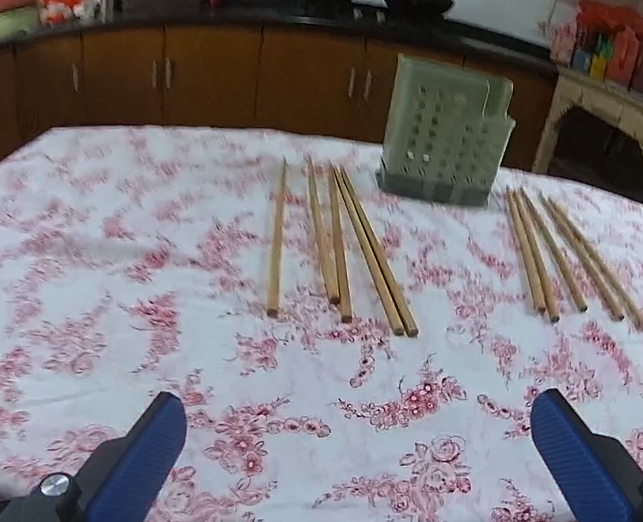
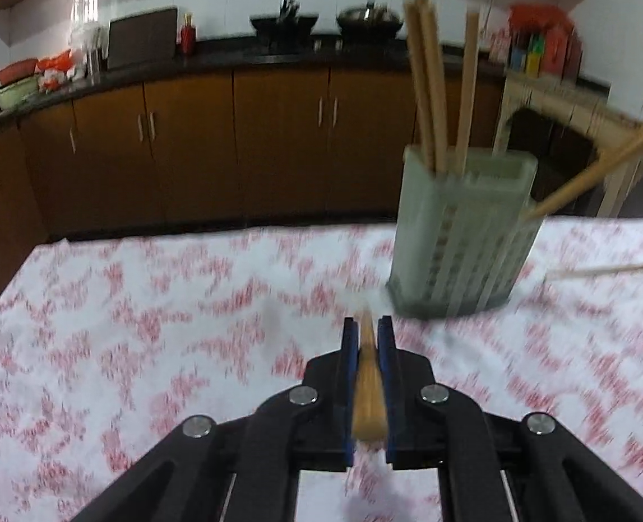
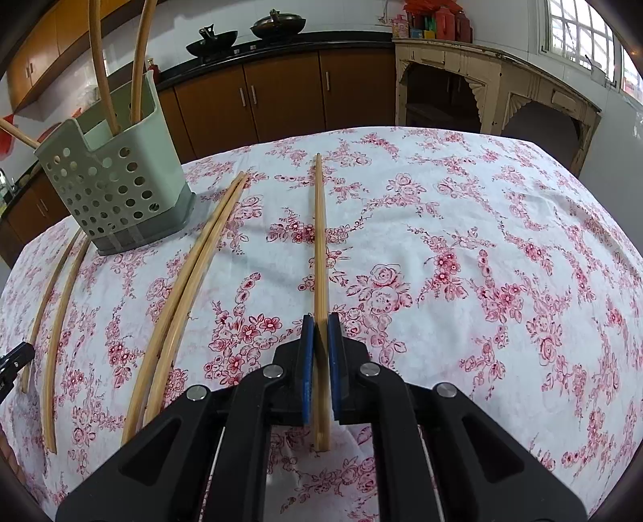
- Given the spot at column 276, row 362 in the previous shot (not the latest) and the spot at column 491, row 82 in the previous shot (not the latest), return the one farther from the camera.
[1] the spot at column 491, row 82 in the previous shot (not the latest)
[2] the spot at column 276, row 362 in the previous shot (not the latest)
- [1] the spot at column 491, row 82 in the previous shot (not the latest)
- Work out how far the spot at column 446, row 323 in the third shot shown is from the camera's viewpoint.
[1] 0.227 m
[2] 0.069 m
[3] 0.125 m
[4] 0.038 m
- [3] 0.125 m
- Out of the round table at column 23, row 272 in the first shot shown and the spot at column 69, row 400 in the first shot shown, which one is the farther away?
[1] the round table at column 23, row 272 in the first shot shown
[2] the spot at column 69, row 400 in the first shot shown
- [1] the round table at column 23, row 272 in the first shot shown
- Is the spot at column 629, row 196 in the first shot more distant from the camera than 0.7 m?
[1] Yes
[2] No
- [1] Yes
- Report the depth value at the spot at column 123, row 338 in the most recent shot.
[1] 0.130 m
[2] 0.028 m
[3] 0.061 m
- [1] 0.130 m
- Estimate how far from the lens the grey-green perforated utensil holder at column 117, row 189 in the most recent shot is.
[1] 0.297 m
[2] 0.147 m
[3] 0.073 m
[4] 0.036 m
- [2] 0.147 m
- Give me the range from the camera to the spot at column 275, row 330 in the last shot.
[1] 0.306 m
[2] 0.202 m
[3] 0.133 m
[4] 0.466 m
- [3] 0.133 m
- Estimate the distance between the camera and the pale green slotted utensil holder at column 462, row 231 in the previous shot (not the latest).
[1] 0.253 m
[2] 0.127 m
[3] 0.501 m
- [1] 0.253 m
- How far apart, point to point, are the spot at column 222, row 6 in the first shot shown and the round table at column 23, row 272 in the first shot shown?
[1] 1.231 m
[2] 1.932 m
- [2] 1.932 m
